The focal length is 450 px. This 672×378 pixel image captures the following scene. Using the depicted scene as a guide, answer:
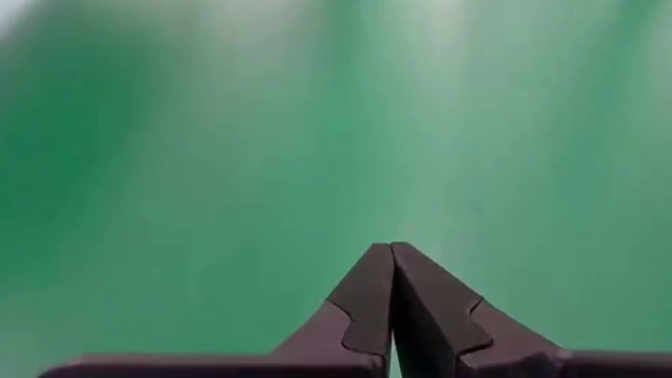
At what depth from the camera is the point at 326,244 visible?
0.704 feet

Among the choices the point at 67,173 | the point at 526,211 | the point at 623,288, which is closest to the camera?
the point at 623,288

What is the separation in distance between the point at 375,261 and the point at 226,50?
0.259m

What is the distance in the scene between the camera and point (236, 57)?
0.306 meters

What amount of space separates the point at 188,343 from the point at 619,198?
212 millimetres

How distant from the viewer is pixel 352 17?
1.061 ft

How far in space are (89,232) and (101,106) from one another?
0.096m

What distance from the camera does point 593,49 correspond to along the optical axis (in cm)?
28.3

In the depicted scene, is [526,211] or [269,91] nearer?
[526,211]

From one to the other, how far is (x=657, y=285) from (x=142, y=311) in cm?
22.6

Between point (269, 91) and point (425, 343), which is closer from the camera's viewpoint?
point (425, 343)

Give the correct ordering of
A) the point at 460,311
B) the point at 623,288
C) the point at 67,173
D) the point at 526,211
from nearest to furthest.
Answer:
1. the point at 460,311
2. the point at 623,288
3. the point at 526,211
4. the point at 67,173

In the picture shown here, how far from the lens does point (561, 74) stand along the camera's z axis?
0.889ft

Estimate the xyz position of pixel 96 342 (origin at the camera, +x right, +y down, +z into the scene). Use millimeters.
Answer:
(-102, 66, 196)

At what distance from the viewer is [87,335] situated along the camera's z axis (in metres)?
0.198

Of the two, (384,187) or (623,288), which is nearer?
(623,288)

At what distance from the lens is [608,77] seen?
0.874 ft

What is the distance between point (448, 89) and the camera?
270 mm

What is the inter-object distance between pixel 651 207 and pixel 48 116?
13.59 inches

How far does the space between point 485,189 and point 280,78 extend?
14.5 centimetres

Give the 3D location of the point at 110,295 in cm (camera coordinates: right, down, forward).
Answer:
(-10.2, 4.8, 20.9)

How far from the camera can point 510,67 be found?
278 millimetres

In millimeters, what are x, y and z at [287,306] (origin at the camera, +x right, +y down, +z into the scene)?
(-21, 51, 198)
